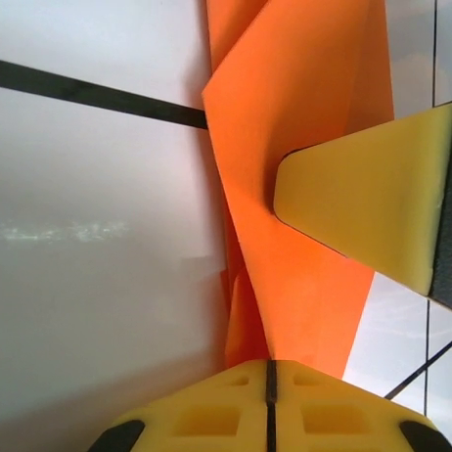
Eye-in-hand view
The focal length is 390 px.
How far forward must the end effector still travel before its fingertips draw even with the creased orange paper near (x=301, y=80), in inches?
1.6
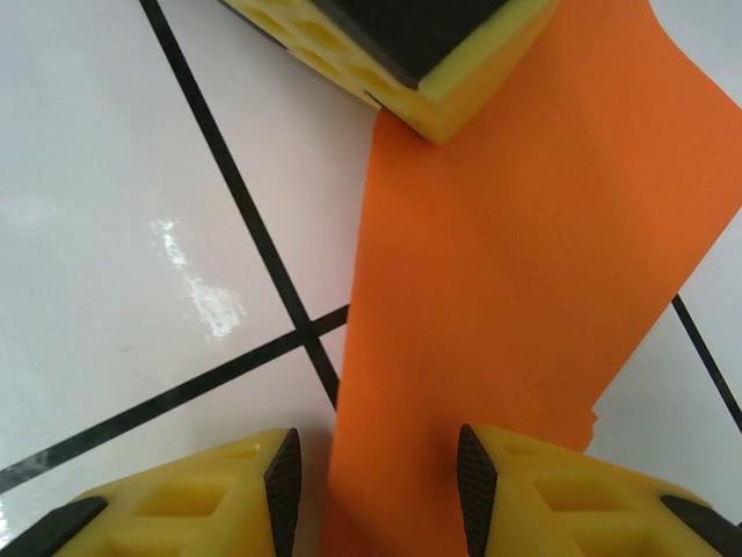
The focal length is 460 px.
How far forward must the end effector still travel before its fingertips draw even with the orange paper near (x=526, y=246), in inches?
1.6
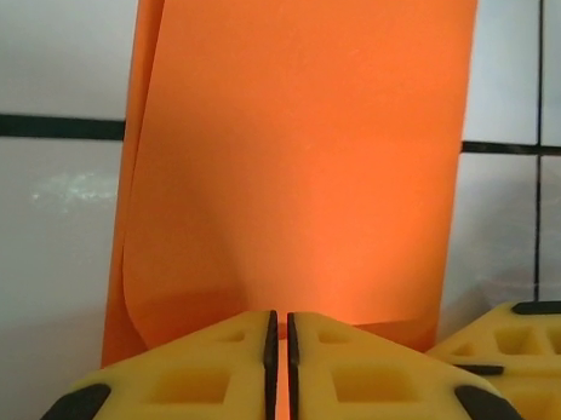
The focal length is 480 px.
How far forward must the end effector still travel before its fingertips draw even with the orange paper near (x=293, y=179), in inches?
1.1
